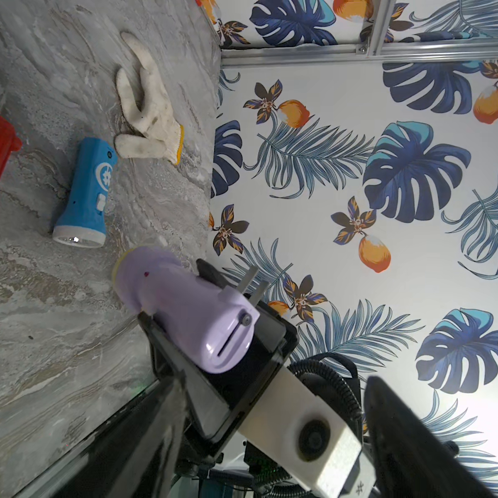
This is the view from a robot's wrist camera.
How far forward until the jaws are level with the blue flashlight? 0.199m
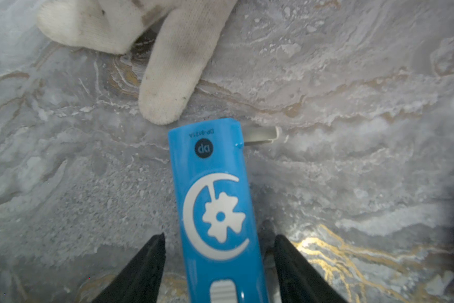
How far forward until the jaws are level with the white glove? 0.064m
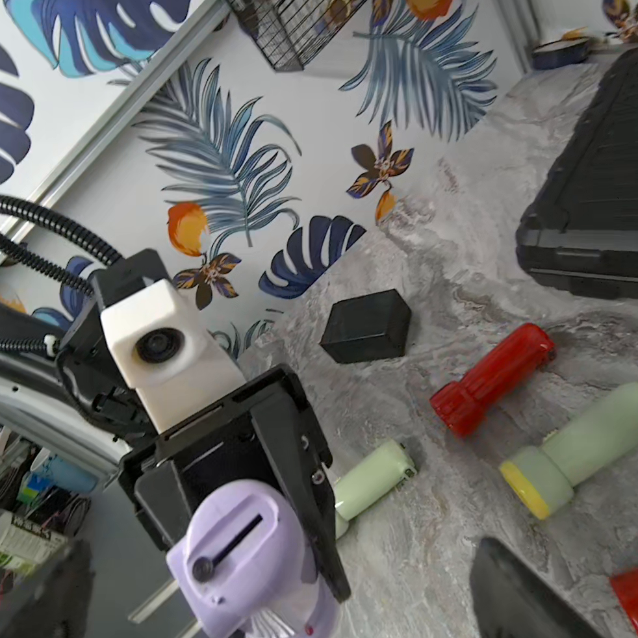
How far forward until the jaws are level with the red flashlight seen at (x=460, y=401)? 0.276m
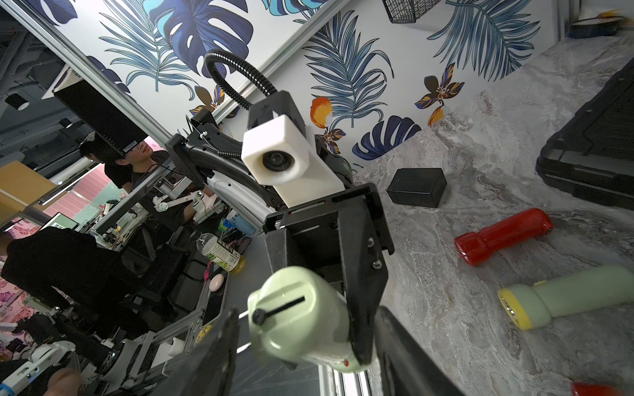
How far forward until the jaws are level with the red flashlight seen at (x=527, y=224)? 0.217m
